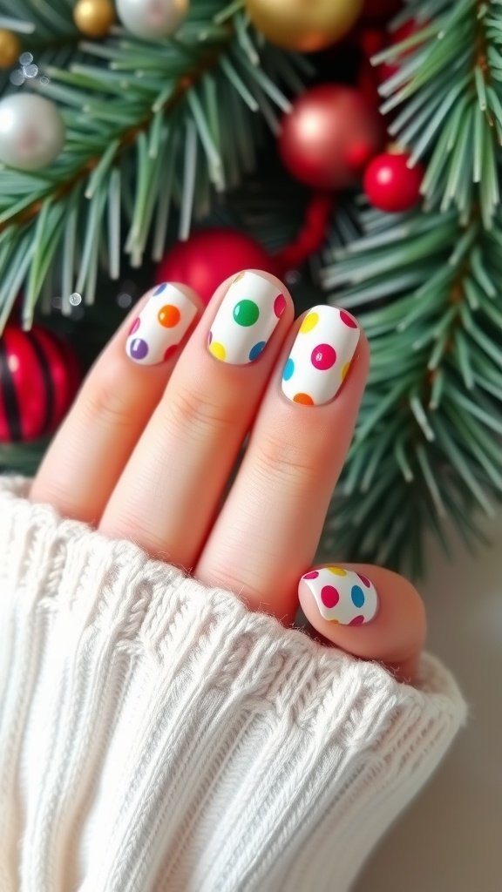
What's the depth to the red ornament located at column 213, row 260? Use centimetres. 55.9 cm
